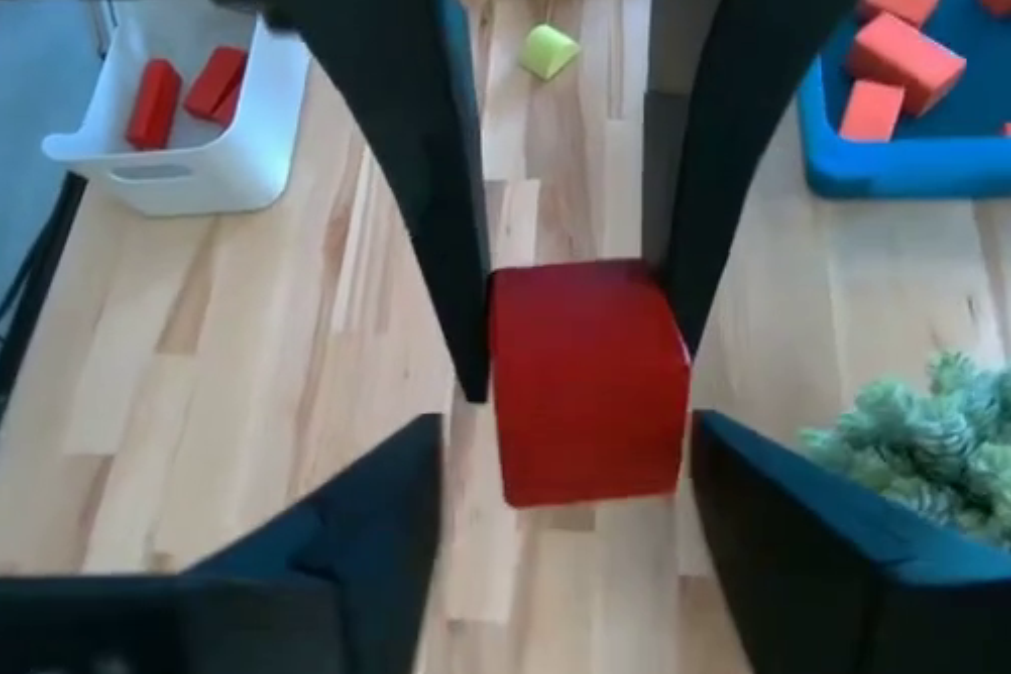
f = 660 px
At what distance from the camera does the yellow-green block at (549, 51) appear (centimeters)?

47.3 cm.

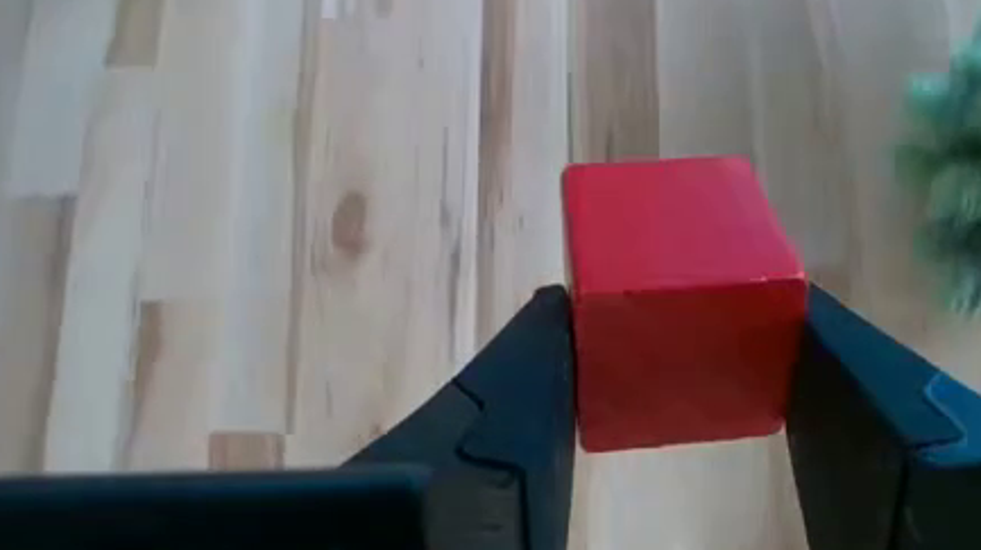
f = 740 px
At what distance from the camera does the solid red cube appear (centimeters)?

9.1 cm.

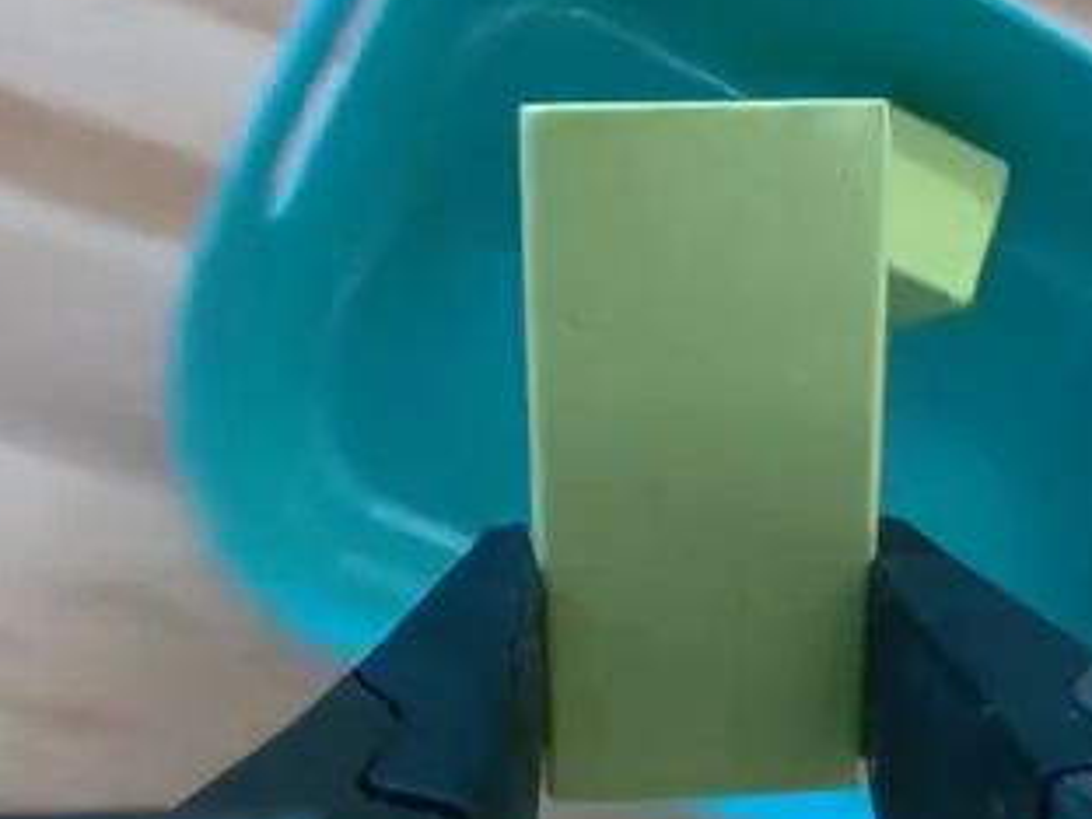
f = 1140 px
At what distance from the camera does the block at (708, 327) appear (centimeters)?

9.1 cm.

